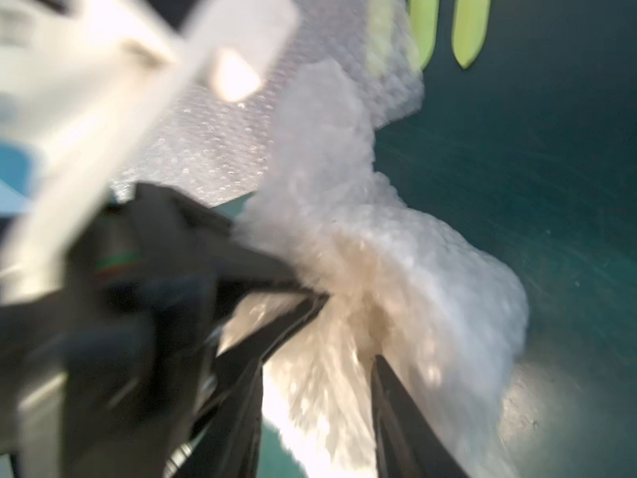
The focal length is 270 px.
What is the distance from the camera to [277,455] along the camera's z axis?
0.256m

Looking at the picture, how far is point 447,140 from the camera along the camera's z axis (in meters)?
0.163

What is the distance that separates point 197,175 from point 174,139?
0.055m

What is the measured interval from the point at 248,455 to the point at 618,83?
0.697 feet

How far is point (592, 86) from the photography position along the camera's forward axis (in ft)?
0.430

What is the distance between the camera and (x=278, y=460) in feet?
0.840

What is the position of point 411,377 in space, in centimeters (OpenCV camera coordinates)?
(3.1, 4.3, 9.2)

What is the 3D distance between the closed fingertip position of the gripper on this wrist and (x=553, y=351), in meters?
0.138

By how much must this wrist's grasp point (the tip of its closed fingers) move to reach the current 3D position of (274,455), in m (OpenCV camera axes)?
(-0.039, 0.142, 0.161)

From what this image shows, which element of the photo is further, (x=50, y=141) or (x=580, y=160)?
(x=580, y=160)

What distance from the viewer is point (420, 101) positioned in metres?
0.167

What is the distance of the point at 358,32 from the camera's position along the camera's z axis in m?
0.176

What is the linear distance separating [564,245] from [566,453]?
4.09 inches

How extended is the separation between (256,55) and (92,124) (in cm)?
4.3

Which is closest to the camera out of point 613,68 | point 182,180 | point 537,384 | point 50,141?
point 50,141

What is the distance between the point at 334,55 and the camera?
18.7 centimetres

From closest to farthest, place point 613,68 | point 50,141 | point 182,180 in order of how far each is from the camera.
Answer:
point 50,141 < point 613,68 < point 182,180

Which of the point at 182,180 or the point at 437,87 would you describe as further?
the point at 182,180

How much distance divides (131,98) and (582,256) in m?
0.197

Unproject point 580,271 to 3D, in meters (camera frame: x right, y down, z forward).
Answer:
(0.132, 0.015, 0.140)

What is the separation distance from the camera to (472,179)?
15.8cm

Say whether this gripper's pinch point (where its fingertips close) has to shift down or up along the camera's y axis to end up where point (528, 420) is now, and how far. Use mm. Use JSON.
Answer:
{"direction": "down", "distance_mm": 47}

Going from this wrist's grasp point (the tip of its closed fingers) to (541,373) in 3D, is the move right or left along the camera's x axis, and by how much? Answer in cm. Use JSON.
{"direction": "right", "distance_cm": 12.4}

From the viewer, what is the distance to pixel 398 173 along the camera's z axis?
0.178 m

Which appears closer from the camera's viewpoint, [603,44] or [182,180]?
[603,44]

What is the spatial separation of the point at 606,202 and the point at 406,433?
0.146m

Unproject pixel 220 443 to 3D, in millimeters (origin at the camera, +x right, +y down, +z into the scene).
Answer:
(-25, 48, 68)
